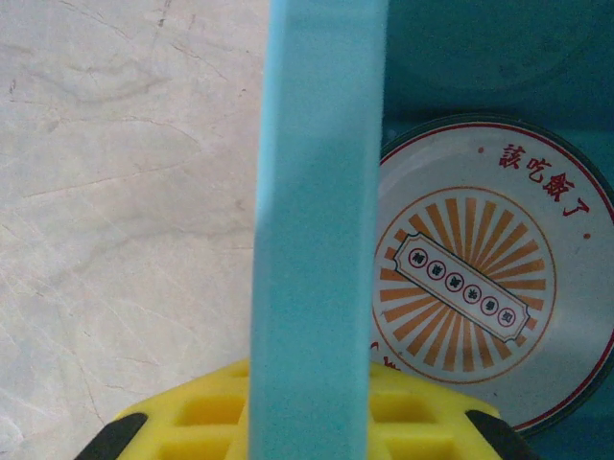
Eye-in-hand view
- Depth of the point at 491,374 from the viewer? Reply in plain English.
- In camera coordinates, the point at 491,374 has a depth of 21.1 centimeters.
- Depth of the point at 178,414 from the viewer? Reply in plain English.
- In camera coordinates, the point at 178,414 has a depth of 6.4 centimeters.
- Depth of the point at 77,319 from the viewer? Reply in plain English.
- In camera coordinates, the point at 77,319 has a depth of 22.9 centimeters.
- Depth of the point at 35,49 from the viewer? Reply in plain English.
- In camera coordinates, the point at 35,49 has a depth of 26.9 centimeters.
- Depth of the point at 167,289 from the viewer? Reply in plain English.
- In camera coordinates, the point at 167,289 has a depth of 23.7 centimeters.
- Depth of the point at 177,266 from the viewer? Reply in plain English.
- In camera coordinates, the point at 177,266 has a depth of 24.1 centimeters.
